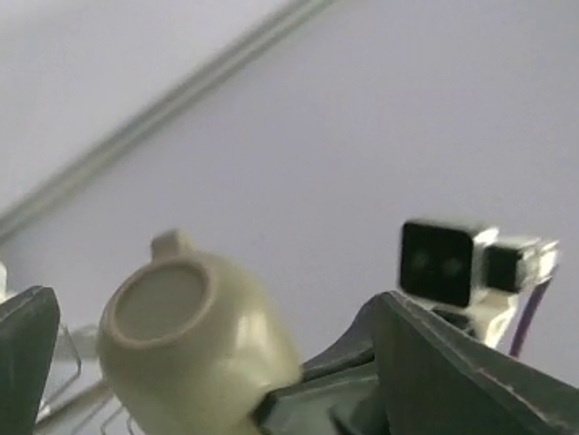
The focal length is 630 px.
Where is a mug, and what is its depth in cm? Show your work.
Pixel: (195, 344)
Endpoints: (142, 431), (252, 278)
Size in the image = √((252 − 142)² + (431 − 278)²) = 188 px
Real size ≈ 6.3 cm
Depth = focal length × real size ÷ size in the image = 630 × 6.3 ÷ 188 = 21.1 cm
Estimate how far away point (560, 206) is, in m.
0.71
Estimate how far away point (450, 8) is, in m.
0.80
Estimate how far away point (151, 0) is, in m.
0.76
